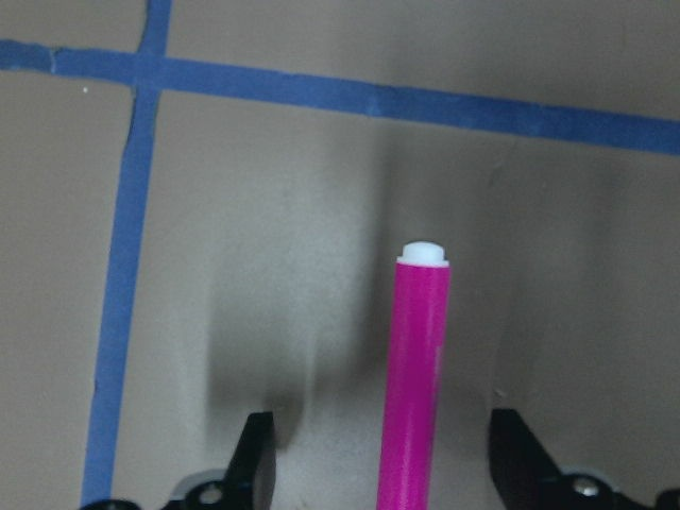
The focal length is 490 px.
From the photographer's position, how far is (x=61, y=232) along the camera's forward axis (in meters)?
0.157

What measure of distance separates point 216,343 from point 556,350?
4.15 inches

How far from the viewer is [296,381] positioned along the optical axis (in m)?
0.155

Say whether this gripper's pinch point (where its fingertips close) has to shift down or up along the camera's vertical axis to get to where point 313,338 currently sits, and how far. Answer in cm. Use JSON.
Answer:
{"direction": "up", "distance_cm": 3.2}

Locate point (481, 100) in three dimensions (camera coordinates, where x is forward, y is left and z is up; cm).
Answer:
(14.8, -4.2, 4.7)

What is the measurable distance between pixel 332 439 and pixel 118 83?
0.130 meters

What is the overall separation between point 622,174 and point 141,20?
154 millimetres

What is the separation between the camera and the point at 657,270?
0.147 m

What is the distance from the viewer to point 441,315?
146 mm

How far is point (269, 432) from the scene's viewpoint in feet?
0.465

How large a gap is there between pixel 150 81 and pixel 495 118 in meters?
0.107

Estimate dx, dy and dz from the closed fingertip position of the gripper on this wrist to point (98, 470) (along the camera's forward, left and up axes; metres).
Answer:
(0.000, 0.092, -0.012)

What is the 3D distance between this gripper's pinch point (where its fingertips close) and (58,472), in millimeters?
107

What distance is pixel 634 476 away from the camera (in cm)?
15.1

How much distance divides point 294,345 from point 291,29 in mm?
97

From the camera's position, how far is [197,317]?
0.512ft

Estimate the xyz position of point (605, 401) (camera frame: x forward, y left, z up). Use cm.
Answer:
(15.0, -8.0, -4.4)

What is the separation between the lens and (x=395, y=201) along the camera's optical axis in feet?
0.495

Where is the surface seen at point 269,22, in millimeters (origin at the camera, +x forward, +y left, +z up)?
(151, 22, 72)

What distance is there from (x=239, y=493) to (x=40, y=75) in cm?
14.0

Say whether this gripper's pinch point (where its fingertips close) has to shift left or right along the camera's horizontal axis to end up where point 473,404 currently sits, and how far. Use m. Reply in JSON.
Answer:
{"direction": "right", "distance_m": 0.028}

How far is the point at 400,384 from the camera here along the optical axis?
14.5cm
